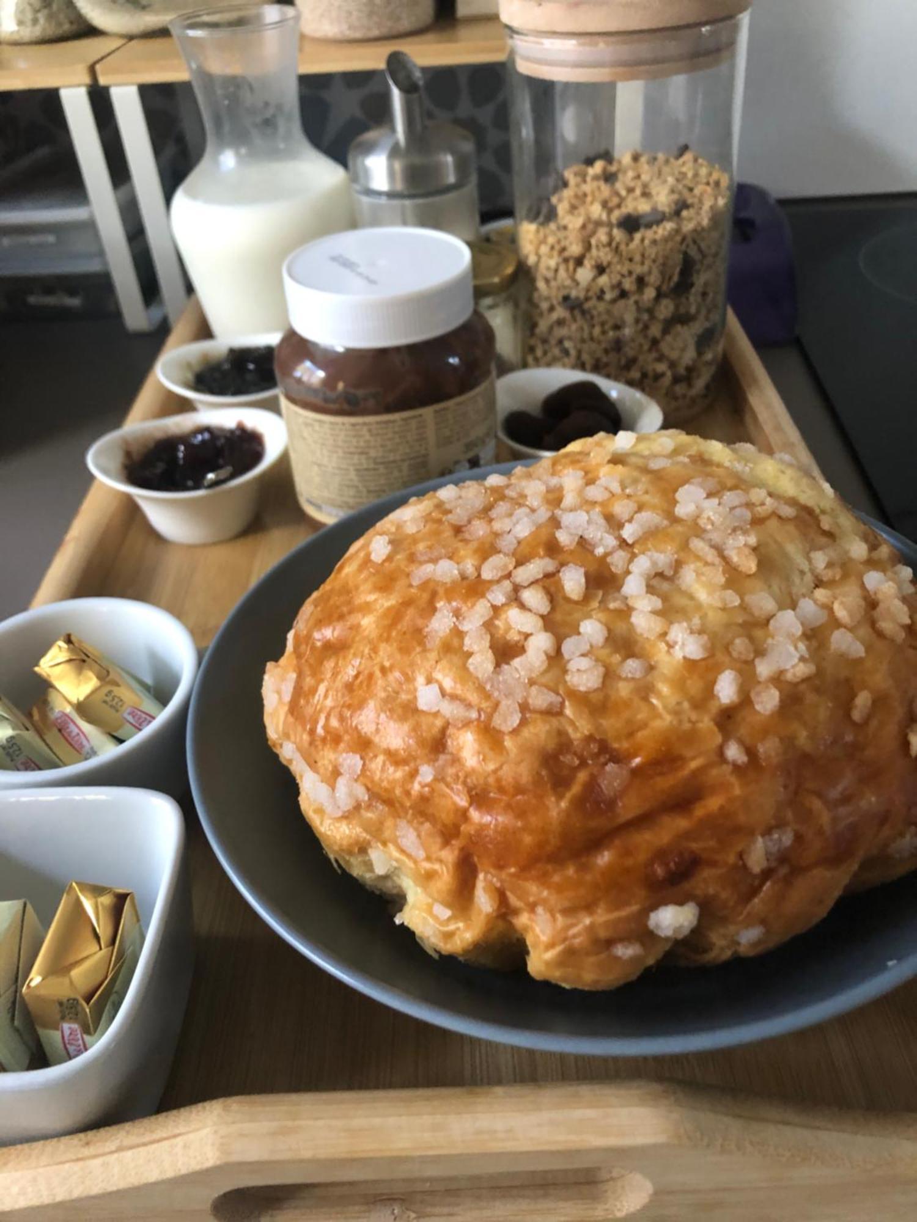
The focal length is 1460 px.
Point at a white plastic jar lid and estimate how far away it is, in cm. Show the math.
Location: (379, 287)
Edge pixels: (286, 294), (472, 280)
Size in pixels = sqrt((472 - 286)^2 + (294 - 280)^2) = 187 px
Physical size ≈ 8.3 cm
Depth = focal length * physical size / size in pixels = 1460 * 8.3 / 187 = 64.8 cm
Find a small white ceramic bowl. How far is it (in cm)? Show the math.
Location: (203, 502)
Edge pixels: (93, 473), (271, 465)
Size in pixels = sqrt((271 - 93)^2 + (473 - 465)^2) = 178 px
Physical size ≈ 8.9 cm
Depth = focal length * physical size / size in pixels = 1460 * 8.9 / 178 = 73.0 cm
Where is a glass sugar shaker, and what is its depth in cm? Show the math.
Location: (413, 164)
Edge pixels: (389, 56), (433, 227)
Size in pixels = sqrt((433 - 389)^2 + (227 - 56)^2) = 177 px
Physical size ≈ 10.0 cm
Depth = focal length * physical size / size in pixels = 1460 * 10.0 / 177 = 82.5 cm
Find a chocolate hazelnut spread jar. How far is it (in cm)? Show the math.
Location: (383, 366)
Edge pixels: (370, 498), (397, 227)
Size in pixels = sqrt((397 - 370)^2 + (498 - 227)^2) = 272 px
Physical size ≈ 12.4 cm
Depth = focal length * physical size / size in pixels = 1460 * 12.4 / 272 = 66.6 cm
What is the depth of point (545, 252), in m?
0.77
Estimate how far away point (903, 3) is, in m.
1.04
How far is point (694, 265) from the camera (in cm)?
76.1
